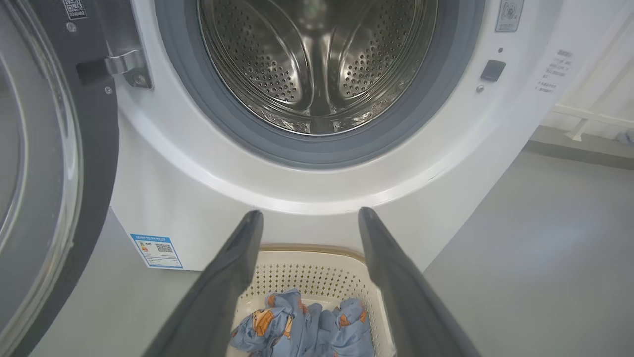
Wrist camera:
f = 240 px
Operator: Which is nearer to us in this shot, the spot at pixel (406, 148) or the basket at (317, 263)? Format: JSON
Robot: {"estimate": "spot at pixel (406, 148)"}
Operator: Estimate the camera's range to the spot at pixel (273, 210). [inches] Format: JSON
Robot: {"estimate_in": 14.6}
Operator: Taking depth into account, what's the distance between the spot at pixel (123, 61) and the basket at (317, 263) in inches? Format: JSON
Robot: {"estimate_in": 15.3}
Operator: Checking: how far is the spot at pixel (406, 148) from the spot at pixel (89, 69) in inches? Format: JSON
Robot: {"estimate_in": 13.2}
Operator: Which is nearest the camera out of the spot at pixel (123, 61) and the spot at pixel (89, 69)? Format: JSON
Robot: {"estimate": "spot at pixel (89, 69)"}
